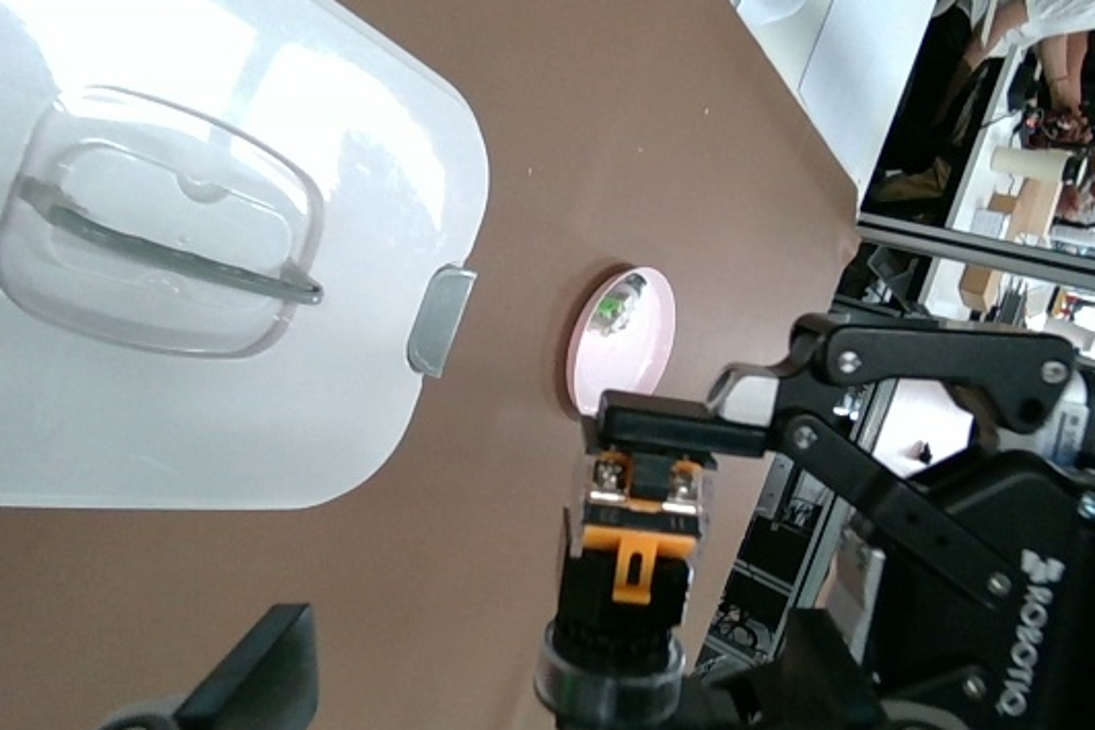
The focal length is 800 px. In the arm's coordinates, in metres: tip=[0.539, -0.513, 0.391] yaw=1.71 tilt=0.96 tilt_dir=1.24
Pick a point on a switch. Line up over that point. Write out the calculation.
Switch: at (632, 558)
Spot straight below the gripper: (72, 351)
Gap right in the picture ~ 0.025 m
Gap up in the picture ~ 0.008 m (as if seen from straight overhead; perspective puts the point's pixel below the landing spot)
Picture right, in the arm's axes = (cos(yaw), sin(yaw)) = (cos(1.71), sin(1.71)) = (-0.139, 0.990)
Picture up, in the arm's axes = (-sin(yaw), cos(yaw)) = (-0.990, -0.139)
Move = gap right * picture right + gap up * picture up = 0.025 * (-0.139, 0.990) + 0.008 * (-0.990, -0.139) = (-0.011, 0.024) m
Target = tip + move = (0.539, -0.513) + (-0.011, 0.024) = (0.528, -0.489) m
Length of the move = sqrt((-0.011)**2 + 0.024**2) = 0.026 m
Already lined up (within 0.02 m)? 0.026 >= 0.02, so no
